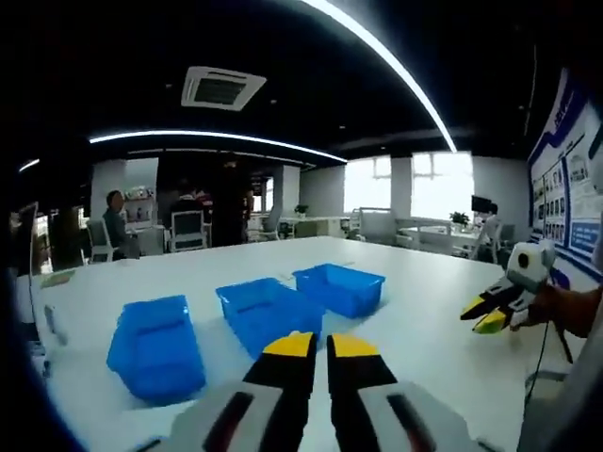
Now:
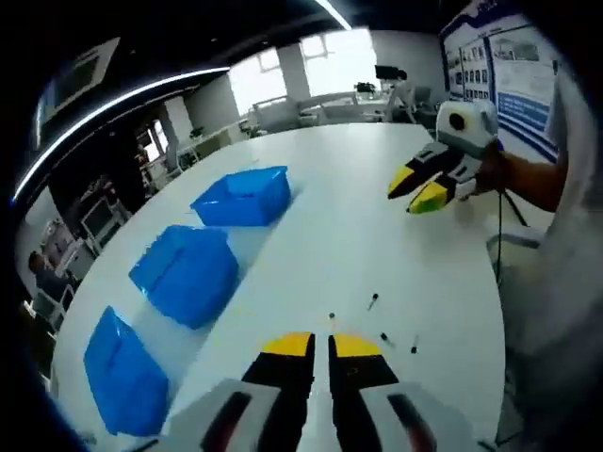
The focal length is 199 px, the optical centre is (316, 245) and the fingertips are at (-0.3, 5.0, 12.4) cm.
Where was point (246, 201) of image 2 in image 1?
[340, 293]
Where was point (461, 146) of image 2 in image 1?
[522, 282]
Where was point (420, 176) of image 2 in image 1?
[488, 305]
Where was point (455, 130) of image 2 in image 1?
[521, 268]
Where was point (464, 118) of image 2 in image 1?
[529, 257]
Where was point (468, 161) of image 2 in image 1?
[526, 295]
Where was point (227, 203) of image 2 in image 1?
[324, 287]
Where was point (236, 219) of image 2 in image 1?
[328, 303]
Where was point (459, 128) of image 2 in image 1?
[524, 266]
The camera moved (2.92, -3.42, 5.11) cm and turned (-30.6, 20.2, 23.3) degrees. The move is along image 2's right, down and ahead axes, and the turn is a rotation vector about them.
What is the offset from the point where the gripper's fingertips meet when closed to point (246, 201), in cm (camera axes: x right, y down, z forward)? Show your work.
Match in image 1: (340, 293)
Lens distortion: too large to triangulate
Depth by eye ≈ 27.4 cm
Right of the camera ≈ -10.2 cm
Down from the camera ≈ -6.3 cm
From the fingertips = (right, down, depth) − fingertips = (-10.2, -6.3, 27.4) − (-0.3, 5.0, 12.4) = (-9.9, -11.3, 15.0) cm
If I closed now, would that point be between the fingertips? no
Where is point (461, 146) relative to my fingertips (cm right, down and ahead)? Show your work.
Match in image 1: (522, 282)
Lens distortion: too large to triangulate
Depth by eye ≈ 18.1 cm
Right of the camera ≈ 18.6 cm
Down from the camera ≈ -12.7 cm
From the fingertips = (right, down, depth) − fingertips = (18.6, -12.7, 18.1) − (-0.3, 5.0, 12.4) = (18.9, -17.7, 5.7) cm
If I closed now, would that point be between the fingertips? no
